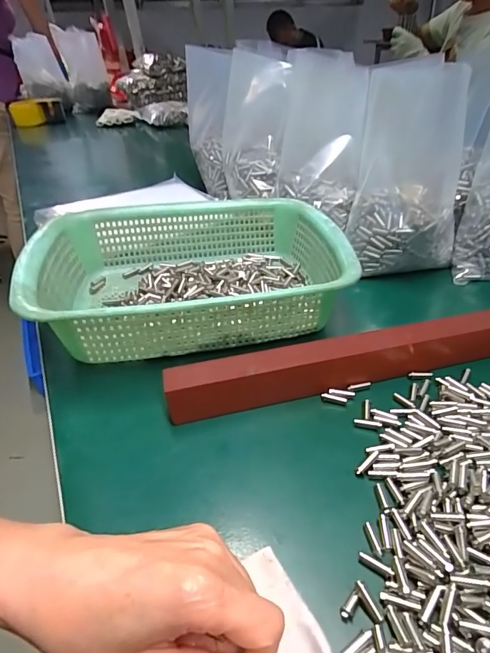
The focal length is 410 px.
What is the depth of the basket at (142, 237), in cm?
42.5
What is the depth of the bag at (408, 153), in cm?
48.7
